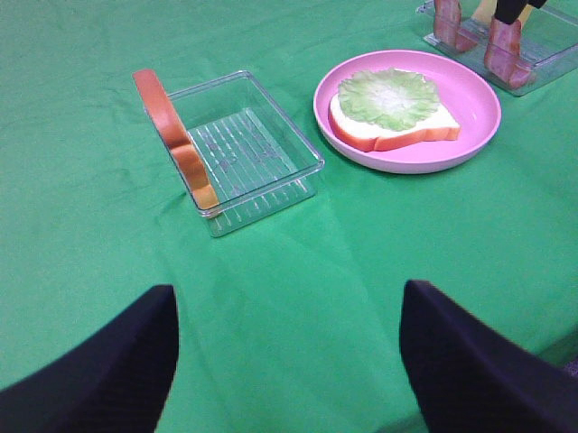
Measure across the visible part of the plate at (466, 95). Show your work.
Physical size: about 20.7 cm
Edge pixels: (314, 111), (500, 111)
Size in the image = 500 - 314 = 186 px
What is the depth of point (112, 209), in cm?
47.4
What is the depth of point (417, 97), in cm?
52.7
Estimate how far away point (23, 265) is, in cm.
43.3
